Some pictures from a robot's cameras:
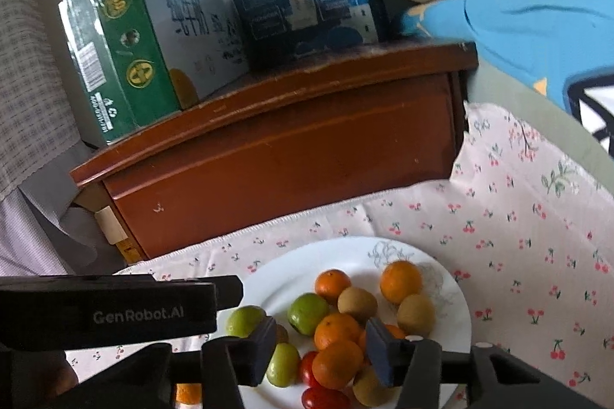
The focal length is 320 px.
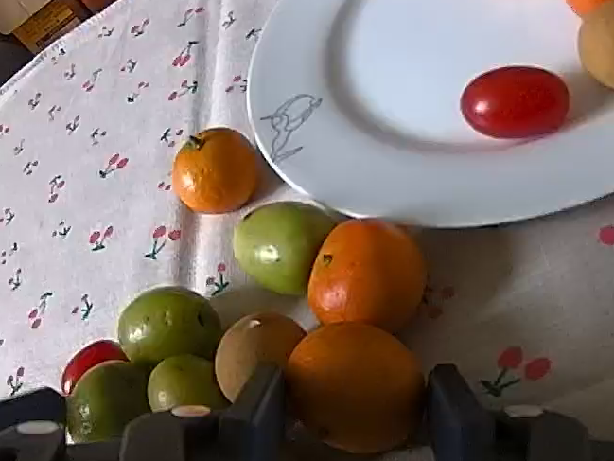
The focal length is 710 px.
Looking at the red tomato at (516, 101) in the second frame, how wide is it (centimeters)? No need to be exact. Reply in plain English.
Looks like 2 cm.

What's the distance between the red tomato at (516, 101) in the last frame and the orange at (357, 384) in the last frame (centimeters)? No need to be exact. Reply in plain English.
Around 10 cm, point to point.

